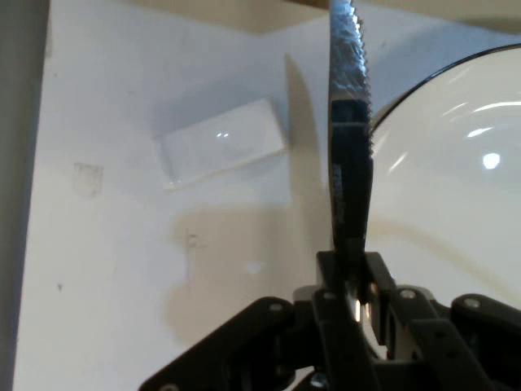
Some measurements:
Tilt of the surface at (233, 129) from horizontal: 3 degrees
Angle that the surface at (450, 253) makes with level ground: 2 degrees
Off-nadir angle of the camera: 11 degrees
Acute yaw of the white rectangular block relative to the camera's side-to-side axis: 19 degrees
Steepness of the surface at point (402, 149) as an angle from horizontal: 45 degrees
